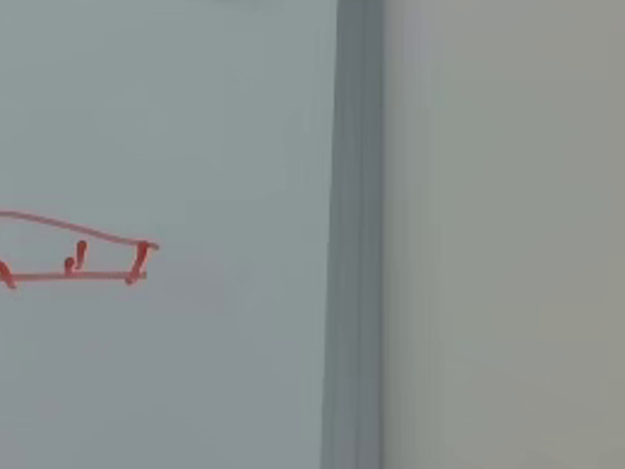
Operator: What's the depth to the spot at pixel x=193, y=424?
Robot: around 44.3 centimeters
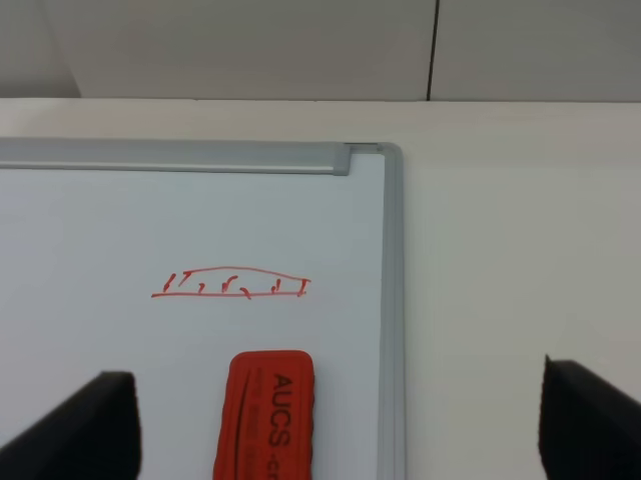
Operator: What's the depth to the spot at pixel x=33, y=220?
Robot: around 56.9 centimeters
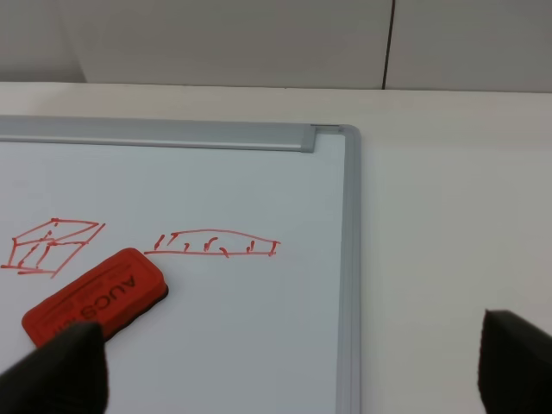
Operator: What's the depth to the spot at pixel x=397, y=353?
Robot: around 40.8 centimeters
